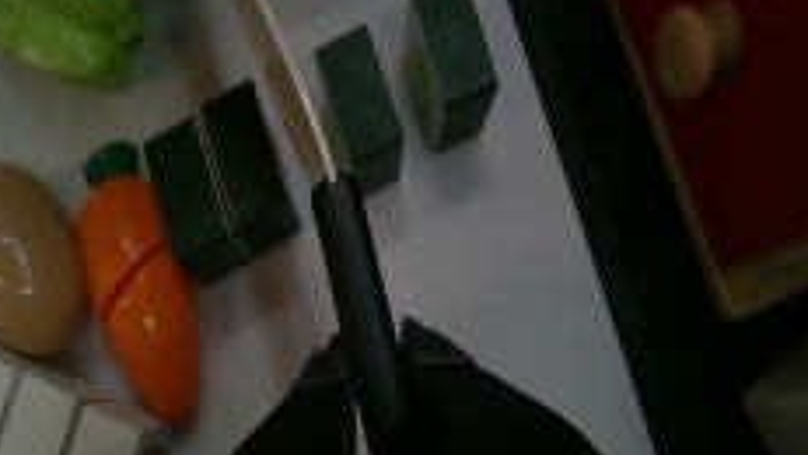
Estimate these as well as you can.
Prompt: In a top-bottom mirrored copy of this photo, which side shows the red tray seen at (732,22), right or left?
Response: Right

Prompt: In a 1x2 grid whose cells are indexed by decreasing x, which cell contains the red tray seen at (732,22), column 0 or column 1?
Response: Column 0

